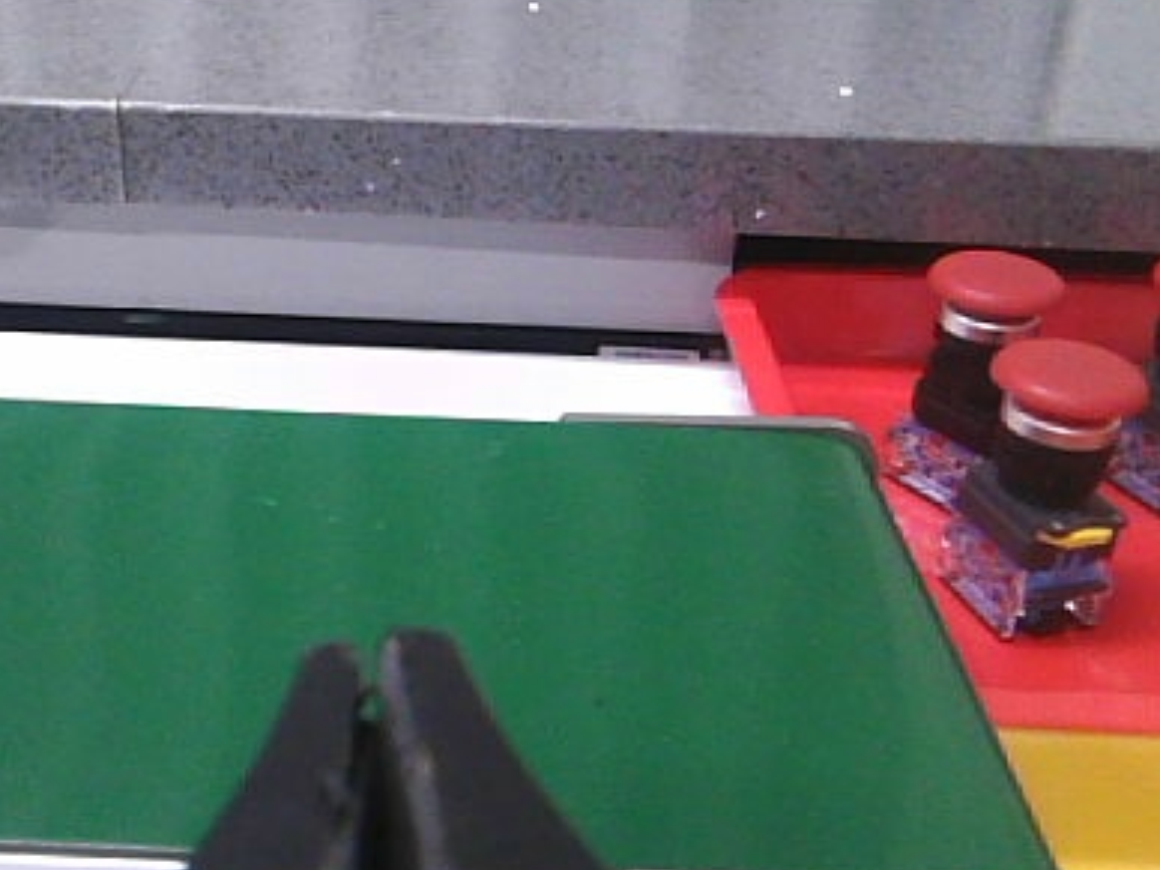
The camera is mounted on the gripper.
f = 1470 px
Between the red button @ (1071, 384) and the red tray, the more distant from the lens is the red tray.
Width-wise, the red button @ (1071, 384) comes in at 3.6cm.
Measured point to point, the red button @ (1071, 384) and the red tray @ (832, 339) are 16.3cm apart.
